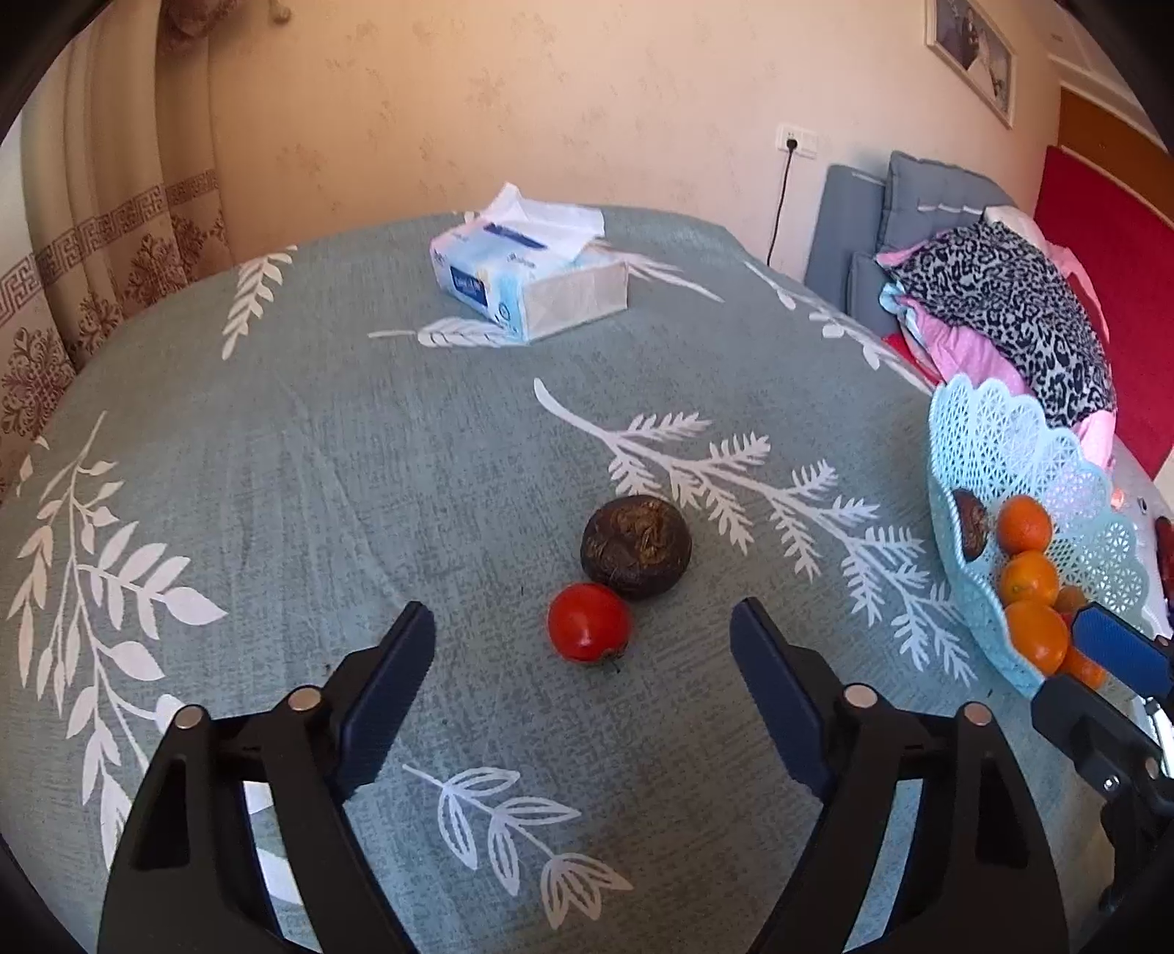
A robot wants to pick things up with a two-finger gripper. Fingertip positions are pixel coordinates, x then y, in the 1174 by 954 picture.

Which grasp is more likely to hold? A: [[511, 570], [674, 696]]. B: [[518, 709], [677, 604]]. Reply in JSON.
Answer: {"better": "A", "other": "blocked"}

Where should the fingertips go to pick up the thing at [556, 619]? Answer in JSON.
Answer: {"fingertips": [[517, 617], [658, 646]]}

